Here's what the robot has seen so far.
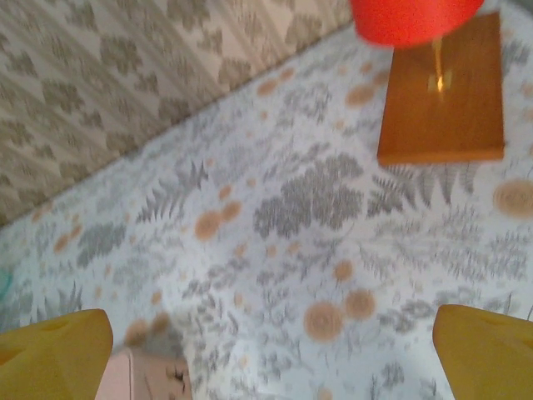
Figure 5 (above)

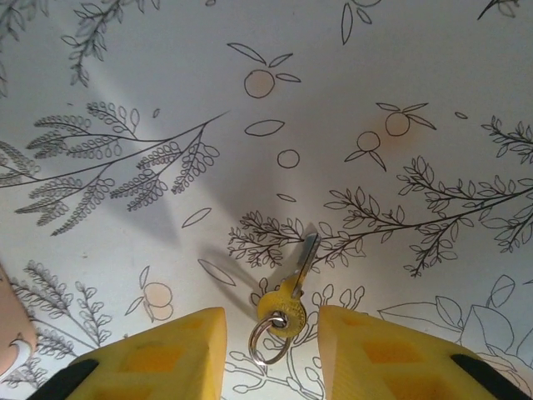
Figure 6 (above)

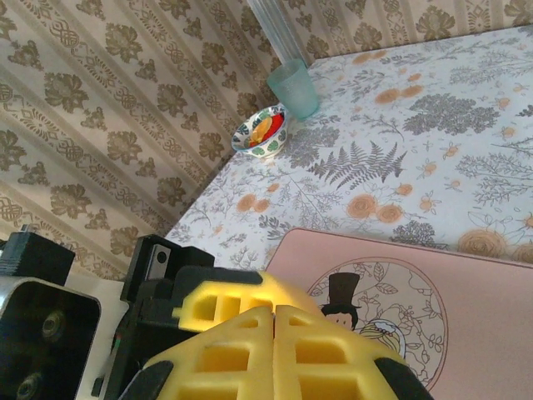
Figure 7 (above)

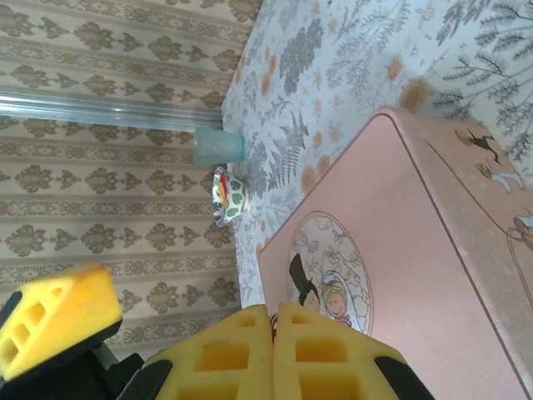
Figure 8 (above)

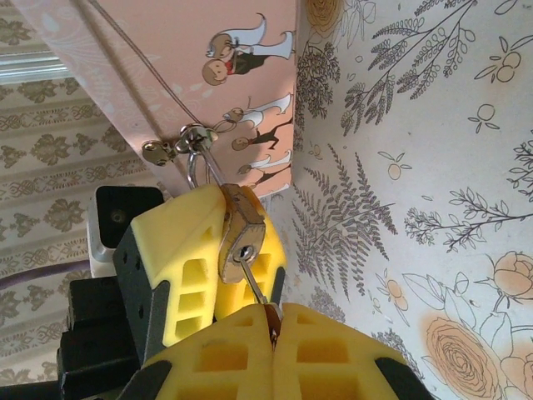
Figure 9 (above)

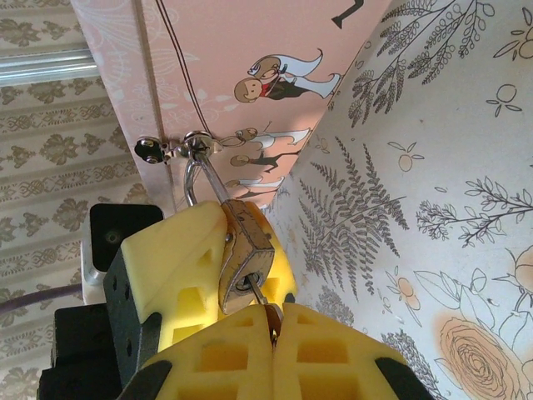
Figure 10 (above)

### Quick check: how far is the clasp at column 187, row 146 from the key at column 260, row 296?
72 millimetres

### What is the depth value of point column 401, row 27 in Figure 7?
625 millimetres

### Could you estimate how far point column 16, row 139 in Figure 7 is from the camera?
533 millimetres

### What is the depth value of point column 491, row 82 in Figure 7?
453 millimetres

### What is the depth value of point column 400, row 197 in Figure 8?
175 millimetres

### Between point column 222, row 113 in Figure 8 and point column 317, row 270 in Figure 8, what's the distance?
739 millimetres

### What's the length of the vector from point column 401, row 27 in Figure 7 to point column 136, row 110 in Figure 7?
545 millimetres

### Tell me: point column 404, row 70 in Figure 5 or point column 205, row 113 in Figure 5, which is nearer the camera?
point column 404, row 70 in Figure 5

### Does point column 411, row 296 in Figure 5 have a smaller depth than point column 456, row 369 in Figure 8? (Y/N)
N

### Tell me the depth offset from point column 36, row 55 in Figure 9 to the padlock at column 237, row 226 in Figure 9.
-548 millimetres

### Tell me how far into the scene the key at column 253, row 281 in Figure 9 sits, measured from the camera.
126 millimetres

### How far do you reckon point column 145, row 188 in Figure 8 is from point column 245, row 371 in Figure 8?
805 millimetres

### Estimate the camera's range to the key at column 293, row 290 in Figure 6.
100 millimetres

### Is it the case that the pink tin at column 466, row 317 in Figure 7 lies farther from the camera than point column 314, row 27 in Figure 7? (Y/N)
N

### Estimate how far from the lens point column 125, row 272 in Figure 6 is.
106 millimetres

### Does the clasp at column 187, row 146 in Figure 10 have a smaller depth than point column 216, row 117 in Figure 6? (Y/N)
N

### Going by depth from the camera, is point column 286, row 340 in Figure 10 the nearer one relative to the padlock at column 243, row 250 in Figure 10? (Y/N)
Y

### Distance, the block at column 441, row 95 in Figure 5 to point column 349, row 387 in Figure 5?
323 millimetres

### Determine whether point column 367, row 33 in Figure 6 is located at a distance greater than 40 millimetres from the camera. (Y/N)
Y

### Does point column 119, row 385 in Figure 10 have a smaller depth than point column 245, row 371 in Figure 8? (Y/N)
N

